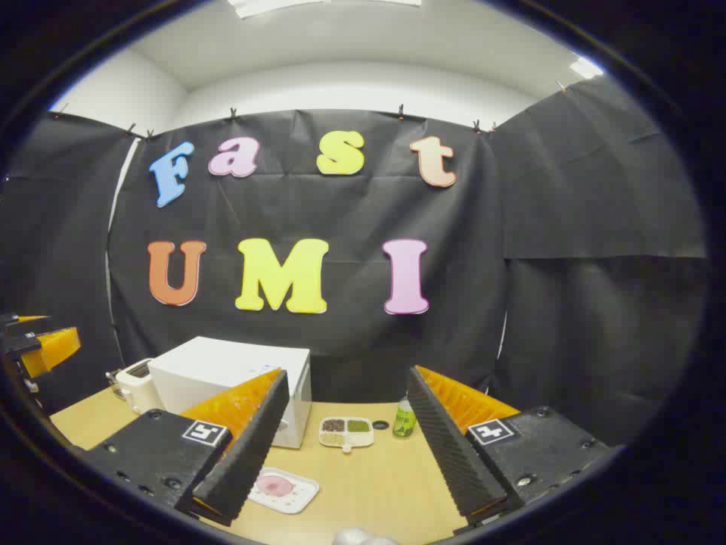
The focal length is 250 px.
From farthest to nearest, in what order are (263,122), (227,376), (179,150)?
(263,122), (179,150), (227,376)

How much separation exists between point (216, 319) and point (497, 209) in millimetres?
1318

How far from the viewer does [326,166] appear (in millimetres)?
882

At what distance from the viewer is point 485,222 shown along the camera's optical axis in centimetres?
95.0

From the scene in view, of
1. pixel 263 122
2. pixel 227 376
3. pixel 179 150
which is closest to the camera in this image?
pixel 227 376

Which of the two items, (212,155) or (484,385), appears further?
(484,385)

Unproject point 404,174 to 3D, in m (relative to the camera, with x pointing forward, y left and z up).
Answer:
(0.917, -0.178, 0.459)

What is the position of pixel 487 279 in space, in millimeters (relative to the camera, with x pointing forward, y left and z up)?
(951, -542, -32)

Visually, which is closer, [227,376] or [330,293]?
[227,376]

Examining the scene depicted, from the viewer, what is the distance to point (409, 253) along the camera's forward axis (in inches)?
35.78

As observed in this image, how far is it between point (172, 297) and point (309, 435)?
74.7cm

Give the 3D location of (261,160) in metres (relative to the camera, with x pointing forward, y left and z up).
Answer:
(0.853, 0.418, 0.545)

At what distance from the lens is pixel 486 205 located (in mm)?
954

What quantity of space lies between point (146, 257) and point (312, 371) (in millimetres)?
847

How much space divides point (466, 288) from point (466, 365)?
39.2 centimetres

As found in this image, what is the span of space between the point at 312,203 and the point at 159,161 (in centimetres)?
75.3

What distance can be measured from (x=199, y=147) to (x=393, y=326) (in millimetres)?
1207

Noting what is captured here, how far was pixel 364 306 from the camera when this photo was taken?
0.88 m

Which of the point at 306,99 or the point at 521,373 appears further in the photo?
the point at 306,99

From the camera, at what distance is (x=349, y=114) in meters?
0.90

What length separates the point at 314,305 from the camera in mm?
869

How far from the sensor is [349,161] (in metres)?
0.89

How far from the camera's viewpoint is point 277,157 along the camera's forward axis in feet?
2.83
